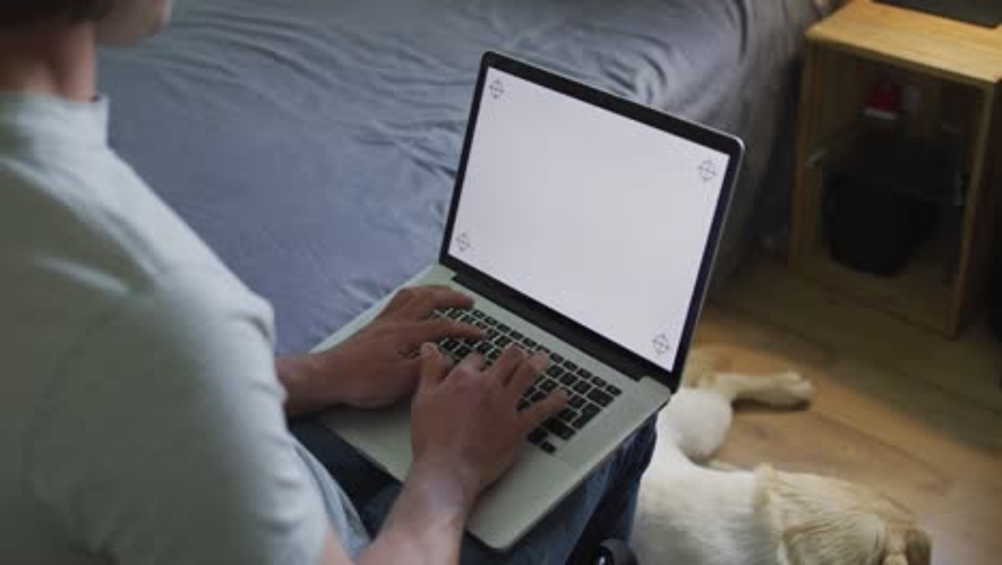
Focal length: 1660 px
### Let me know the depth of the laptop screen at (587, 212). [m]
About 1.63 meters.

### Camera distance of the laptop keyboard, in m?
About 1.57 meters.

### What depth would a depth sensor at the camera report for pixel (309, 185), in m?
About 1.96 meters.

### Between the laptop keyboard at (551, 379) and the laptop screen at (587, 212), how far is it, in m?
About 0.17 meters.

### Pixel (285, 300) or pixel (187, 123): which one is farther away from the camera?
Pixel (187, 123).

### What's the camera's distance to pixel (508, 187), in m?
About 1.68 meters.

### How much distance lies between pixel (309, 185) and pixel (285, 300), point to point, in m?
About 0.24 meters.

